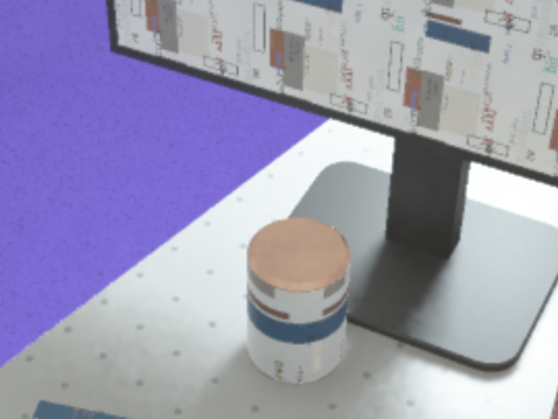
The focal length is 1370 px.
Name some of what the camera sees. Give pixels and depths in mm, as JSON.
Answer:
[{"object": "can", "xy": [297, 299], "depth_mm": 963}]

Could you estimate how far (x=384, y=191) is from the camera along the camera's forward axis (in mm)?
1174

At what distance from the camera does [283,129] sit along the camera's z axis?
2.254m

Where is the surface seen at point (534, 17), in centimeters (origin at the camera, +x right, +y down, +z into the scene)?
(16.6, -12.6, 92.3)

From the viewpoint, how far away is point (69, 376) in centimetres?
103.3

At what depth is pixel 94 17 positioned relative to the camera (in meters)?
2.482

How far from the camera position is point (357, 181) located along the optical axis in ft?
3.883

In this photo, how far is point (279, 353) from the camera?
100.6 centimetres

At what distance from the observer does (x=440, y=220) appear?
1.091 meters

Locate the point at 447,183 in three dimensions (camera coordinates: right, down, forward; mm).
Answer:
(127, -20, 1064)

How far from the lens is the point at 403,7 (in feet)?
3.163
